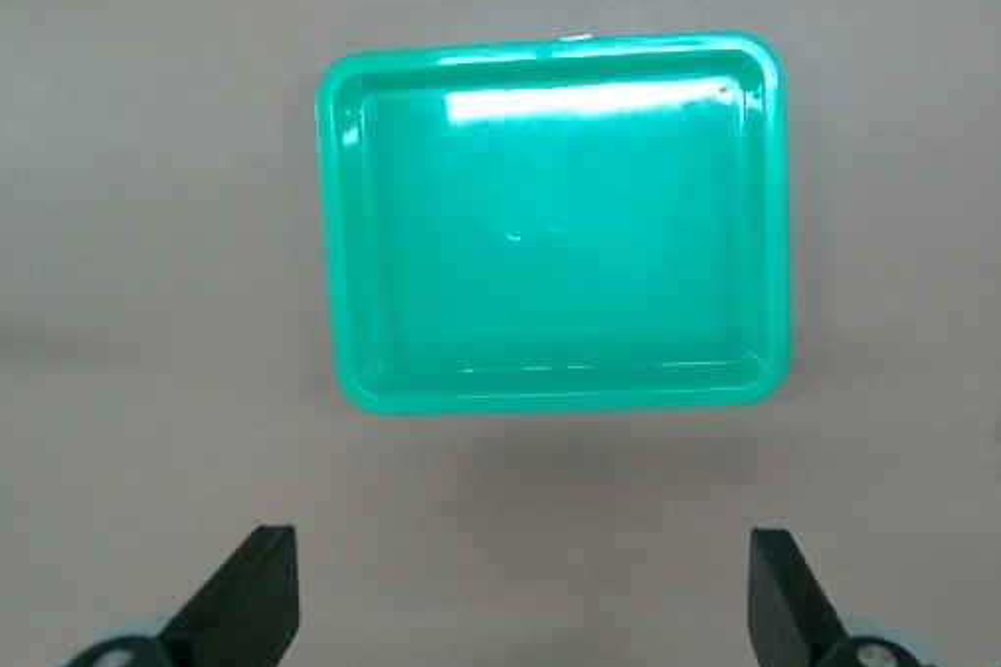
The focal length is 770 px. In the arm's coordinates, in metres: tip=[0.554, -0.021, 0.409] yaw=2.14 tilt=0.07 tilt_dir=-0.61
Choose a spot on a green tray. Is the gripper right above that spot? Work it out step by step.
Green tray: at (556, 216)
Where the gripper would land: (599, 273)
Gap right in the picture ≈ -0.031 m
Gap up in the picture ≈ 0.044 m
Picture right, in the arm's axes = (cos(yaw), sin(yaw)) = (cos(2.14), sin(2.14)) = (-0.539, 0.842)
Picture up, in the arm's axes = (-sin(yaw), cos(yaw)) = (-0.842, -0.539)
Move = gap right * picture right + gap up * picture up = -0.031 * (-0.539, 0.842) + 0.044 * (-0.842, -0.539) = (-0.020, -0.050) m
New position = tip + move = (0.554, -0.021) + (-0.020, -0.050) = (0.534, -0.071) m
Distance to move = sqrt((-0.020)^2 + (-0.050)^2) = 0.054 m
Lined up (within 0.02 m)? 0.054 >= 0.02, so no
